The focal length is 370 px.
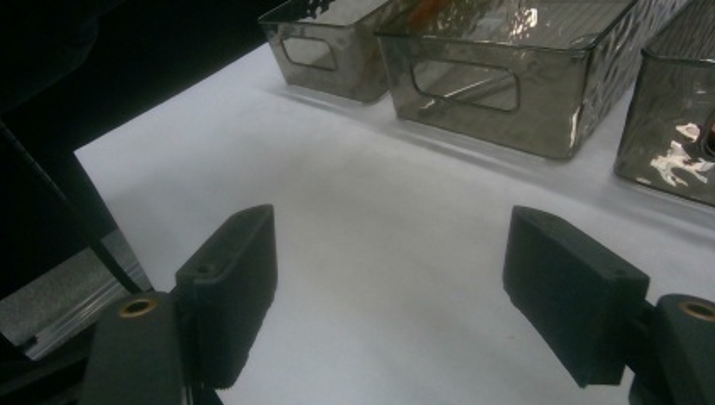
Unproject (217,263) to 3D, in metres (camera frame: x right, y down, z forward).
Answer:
(-0.027, 0.012, 0.071)

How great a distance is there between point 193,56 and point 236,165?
76.9 cm

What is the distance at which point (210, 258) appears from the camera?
0.238 feet

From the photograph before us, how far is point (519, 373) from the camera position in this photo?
0.160 m

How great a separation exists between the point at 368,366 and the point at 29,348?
1364 mm

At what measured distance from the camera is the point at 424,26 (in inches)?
12.35

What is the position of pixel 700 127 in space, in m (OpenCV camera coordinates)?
(0.158, -0.034, 0.169)

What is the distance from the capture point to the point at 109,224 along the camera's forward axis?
1.159 meters

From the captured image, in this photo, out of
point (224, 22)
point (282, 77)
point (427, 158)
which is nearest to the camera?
point (427, 158)

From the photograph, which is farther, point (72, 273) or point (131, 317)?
point (72, 273)

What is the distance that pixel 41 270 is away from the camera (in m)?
1.174

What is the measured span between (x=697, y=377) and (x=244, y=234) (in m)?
0.080

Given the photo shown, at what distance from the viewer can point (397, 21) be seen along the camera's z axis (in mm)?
291

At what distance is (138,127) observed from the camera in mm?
461

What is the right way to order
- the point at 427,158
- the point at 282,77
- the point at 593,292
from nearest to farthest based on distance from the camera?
the point at 593,292 → the point at 427,158 → the point at 282,77

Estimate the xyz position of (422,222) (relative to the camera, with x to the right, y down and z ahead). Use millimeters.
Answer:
(41, 13, 235)

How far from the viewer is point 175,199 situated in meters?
0.329

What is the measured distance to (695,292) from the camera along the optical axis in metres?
0.165

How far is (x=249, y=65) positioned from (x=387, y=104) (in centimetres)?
26.7

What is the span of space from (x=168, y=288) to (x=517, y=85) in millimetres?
261

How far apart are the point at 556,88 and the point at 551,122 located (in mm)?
24

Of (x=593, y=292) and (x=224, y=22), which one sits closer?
(x=593, y=292)

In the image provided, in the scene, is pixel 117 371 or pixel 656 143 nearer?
pixel 117 371
